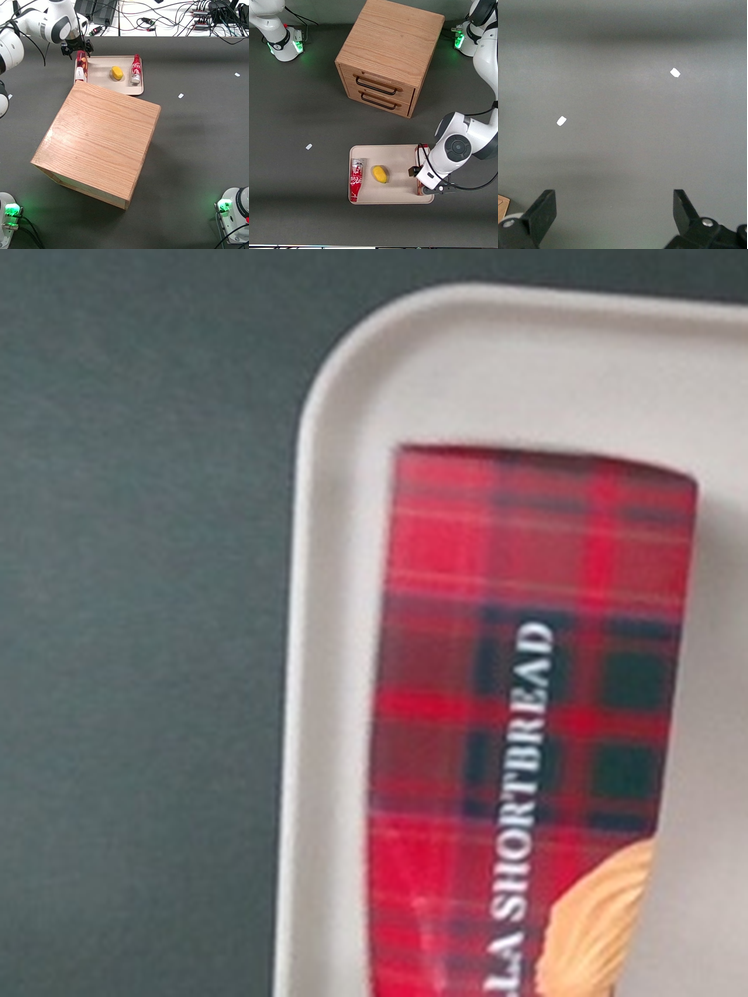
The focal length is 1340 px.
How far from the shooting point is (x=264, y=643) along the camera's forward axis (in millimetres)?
284

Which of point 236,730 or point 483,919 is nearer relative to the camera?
point 483,919

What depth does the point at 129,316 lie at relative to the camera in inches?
11.10

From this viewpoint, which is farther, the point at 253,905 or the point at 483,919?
the point at 253,905

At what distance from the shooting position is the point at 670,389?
27.0 cm

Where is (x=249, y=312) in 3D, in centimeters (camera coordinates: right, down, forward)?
(-2.4, -6.2, 27.9)

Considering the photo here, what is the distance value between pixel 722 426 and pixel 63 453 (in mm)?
133

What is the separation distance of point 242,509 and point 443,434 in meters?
0.043

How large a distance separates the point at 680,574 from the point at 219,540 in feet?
0.424

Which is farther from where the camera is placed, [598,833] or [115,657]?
[115,657]

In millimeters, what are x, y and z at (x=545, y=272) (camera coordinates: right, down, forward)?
(35, -72, 272)

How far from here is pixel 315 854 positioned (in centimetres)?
28.1

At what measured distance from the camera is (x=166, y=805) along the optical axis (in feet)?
0.948

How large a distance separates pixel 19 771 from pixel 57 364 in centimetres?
8.3

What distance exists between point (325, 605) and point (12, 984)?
103 mm

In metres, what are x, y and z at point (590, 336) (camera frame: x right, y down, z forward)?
(0.044, -0.058, 0.271)

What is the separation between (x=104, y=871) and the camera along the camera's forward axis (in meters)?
0.291

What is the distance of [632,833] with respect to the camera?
177mm

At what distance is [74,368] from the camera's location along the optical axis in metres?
0.284

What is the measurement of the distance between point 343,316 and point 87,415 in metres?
0.055

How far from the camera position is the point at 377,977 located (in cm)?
18.4
